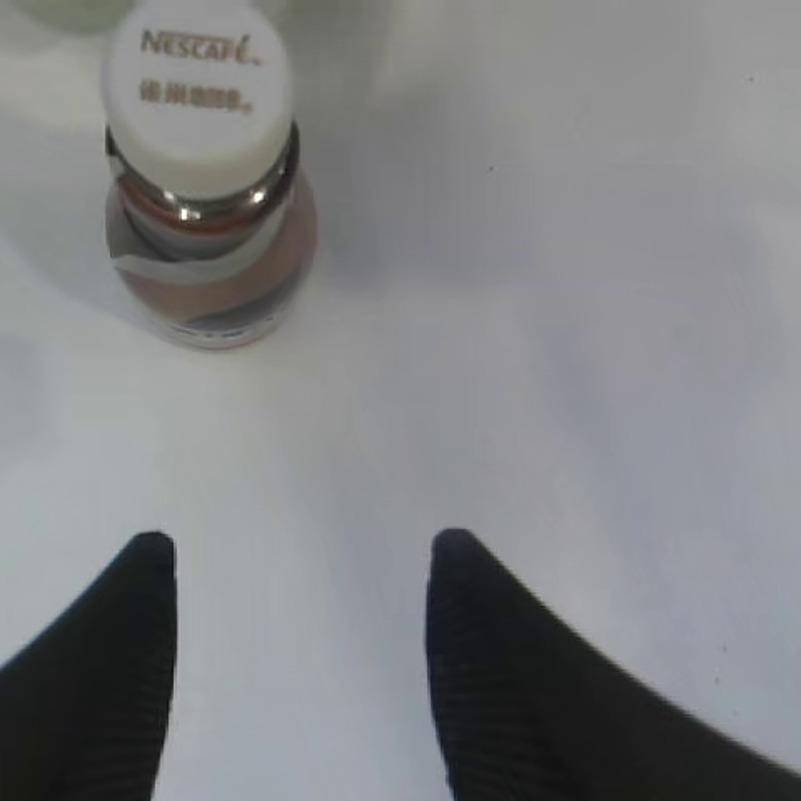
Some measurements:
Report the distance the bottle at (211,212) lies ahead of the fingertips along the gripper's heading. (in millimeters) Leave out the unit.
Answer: 60
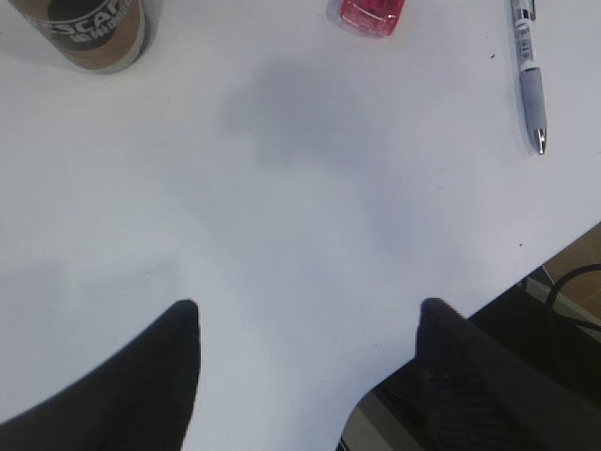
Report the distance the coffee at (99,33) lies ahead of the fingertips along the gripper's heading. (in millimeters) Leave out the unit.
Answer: 154
